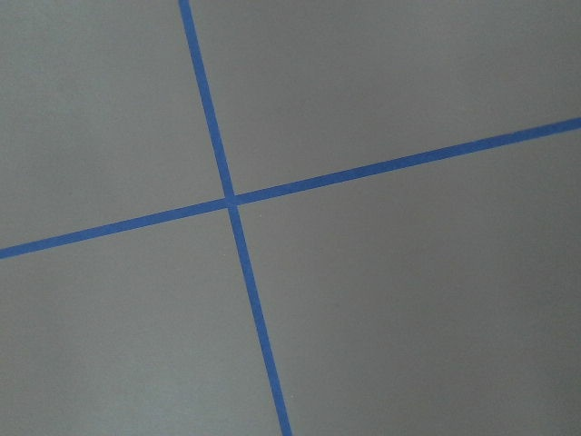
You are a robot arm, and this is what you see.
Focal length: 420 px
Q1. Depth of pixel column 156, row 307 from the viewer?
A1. 43 centimeters.

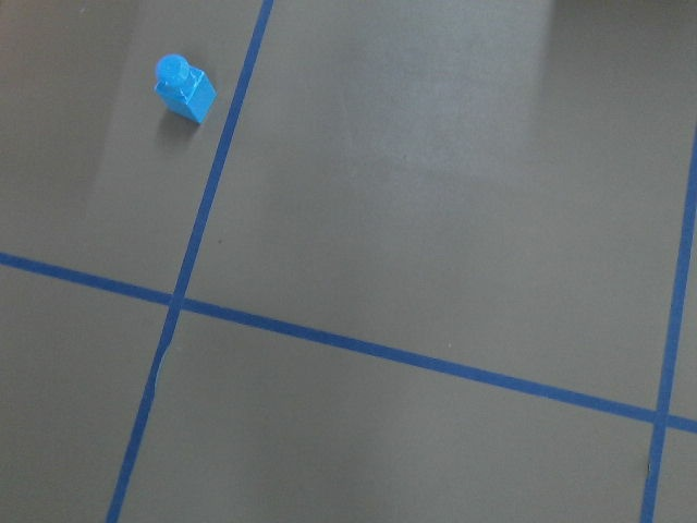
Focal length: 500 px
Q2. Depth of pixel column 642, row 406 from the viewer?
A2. 40 centimeters.

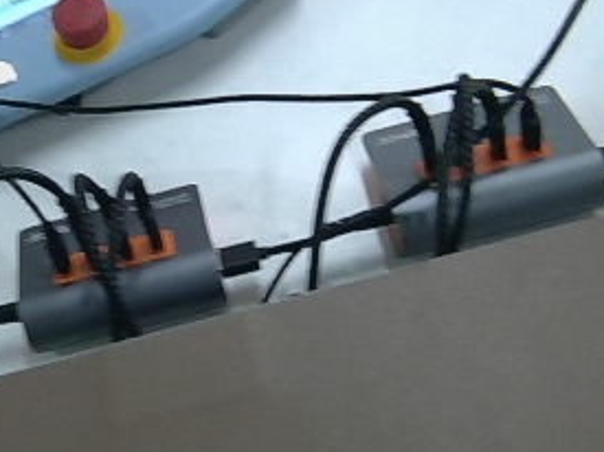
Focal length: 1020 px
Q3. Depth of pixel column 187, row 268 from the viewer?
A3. 45 centimeters.

